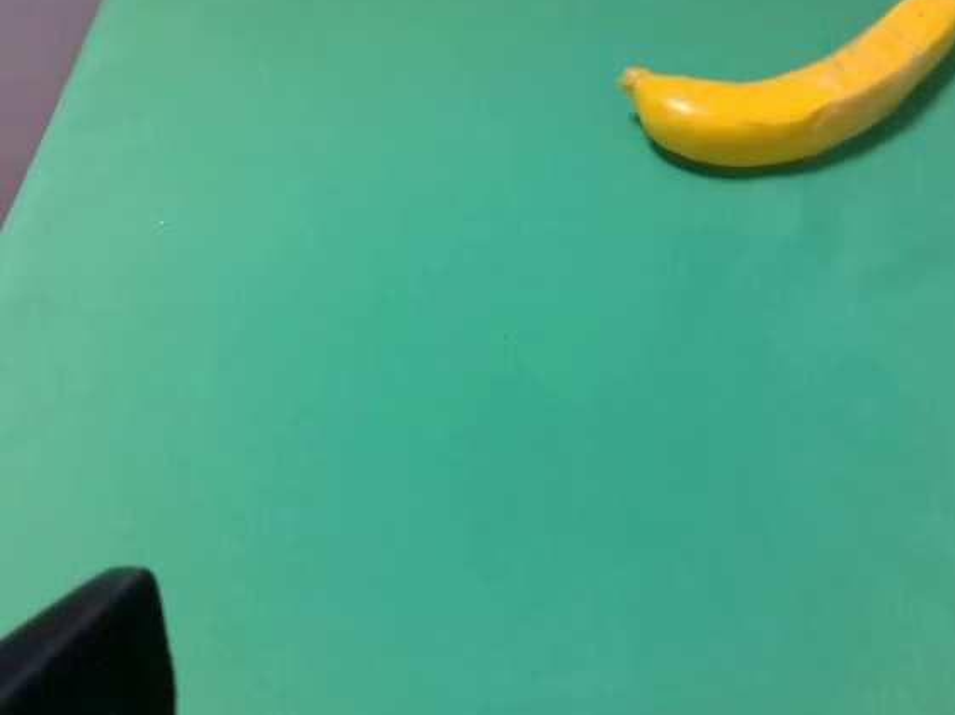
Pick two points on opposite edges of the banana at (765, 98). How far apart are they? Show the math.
Real size ≈ 15.2 cm
Edges: (648, 132), (950, 47)
Size in pixels = √((950 − 648)² + (132 − 47)²) = 314 px
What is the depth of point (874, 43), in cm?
47.2
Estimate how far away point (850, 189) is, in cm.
46.5
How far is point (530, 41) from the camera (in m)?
0.516
